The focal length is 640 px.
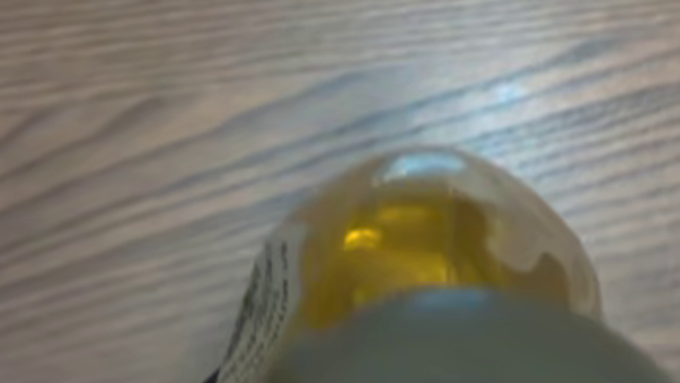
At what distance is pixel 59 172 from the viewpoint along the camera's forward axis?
0.27 m

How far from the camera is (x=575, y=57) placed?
25.3cm

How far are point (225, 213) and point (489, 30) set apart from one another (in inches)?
5.17

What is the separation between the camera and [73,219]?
265 mm

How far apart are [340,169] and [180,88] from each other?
7.3 cm

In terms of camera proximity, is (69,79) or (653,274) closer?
(653,274)

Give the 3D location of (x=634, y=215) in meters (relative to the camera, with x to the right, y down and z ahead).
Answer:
(0.120, 0.010, 0.247)

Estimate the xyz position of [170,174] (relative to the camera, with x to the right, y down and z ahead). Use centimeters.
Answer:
(-6.7, -0.7, 26.3)

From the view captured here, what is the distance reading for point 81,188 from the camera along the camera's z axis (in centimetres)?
26.6

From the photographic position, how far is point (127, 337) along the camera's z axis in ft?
0.85

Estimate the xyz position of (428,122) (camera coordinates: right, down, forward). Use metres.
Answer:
(0.037, -0.028, 0.257)

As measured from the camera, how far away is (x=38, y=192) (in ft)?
0.88

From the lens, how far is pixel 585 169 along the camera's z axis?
25.0 centimetres

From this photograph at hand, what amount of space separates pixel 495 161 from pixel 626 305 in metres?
0.08

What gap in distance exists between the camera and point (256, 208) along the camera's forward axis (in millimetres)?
260

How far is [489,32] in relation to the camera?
25.7 centimetres

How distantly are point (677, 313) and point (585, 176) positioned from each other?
0.216 feet

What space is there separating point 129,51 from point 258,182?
0.250 feet

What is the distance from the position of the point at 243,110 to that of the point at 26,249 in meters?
0.10
